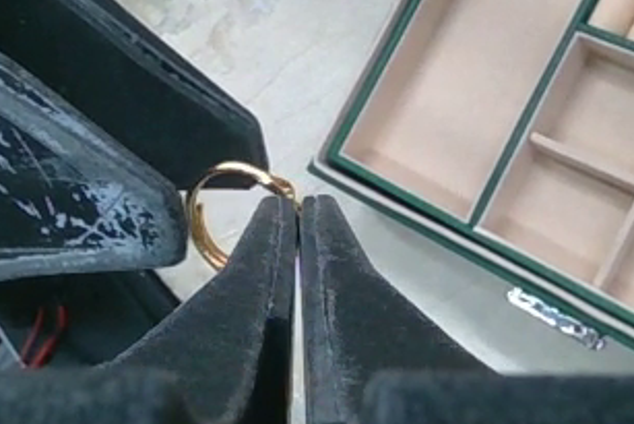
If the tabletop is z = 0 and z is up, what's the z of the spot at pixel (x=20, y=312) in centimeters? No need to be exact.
2 centimeters

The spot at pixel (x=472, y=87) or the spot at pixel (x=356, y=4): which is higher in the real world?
The spot at pixel (x=472, y=87)

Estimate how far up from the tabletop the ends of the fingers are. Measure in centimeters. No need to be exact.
24 centimeters

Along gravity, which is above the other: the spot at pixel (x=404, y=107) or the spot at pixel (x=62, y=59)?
The spot at pixel (x=62, y=59)

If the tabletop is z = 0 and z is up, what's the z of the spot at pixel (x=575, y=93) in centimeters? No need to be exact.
5 centimeters

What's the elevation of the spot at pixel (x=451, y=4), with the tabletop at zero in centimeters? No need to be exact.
4 centimeters

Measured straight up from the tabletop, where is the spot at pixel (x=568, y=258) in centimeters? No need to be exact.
5 centimeters

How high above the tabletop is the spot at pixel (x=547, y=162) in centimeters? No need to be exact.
4 centimeters

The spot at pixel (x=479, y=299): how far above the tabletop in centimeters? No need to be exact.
0 centimeters

